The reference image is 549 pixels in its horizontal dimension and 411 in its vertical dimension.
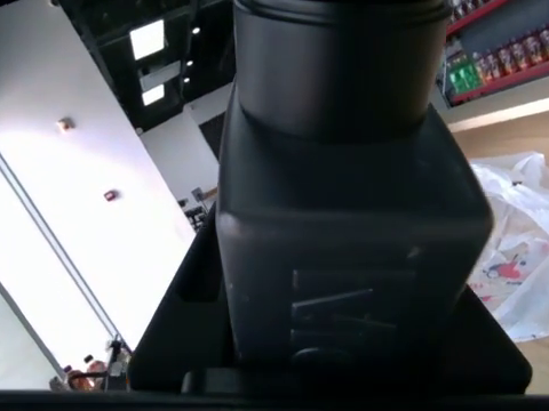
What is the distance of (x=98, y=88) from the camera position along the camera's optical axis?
10.985 ft

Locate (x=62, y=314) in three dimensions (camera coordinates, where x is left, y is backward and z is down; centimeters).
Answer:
(182.0, -321.8, 93.9)

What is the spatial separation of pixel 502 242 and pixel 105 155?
134.56 inches

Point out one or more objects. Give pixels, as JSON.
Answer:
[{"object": "shopping bag", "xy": [539, 263]}]

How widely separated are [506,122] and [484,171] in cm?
24.9

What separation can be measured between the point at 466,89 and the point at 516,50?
35.6 cm

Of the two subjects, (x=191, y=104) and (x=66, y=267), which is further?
(x=191, y=104)

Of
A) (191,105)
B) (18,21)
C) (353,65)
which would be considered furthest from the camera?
(191,105)

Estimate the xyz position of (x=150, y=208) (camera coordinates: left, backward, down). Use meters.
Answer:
(1.137, -3.445, 0.026)

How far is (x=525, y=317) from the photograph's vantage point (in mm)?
362

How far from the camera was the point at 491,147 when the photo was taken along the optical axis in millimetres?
751

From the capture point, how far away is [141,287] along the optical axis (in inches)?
136.58

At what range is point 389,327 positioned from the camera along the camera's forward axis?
0.200 ft

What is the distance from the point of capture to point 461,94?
230.4 cm

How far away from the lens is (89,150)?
3.337 m

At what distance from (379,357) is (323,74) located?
0.050 meters

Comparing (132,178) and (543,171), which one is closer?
(543,171)

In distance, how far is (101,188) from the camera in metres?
3.360
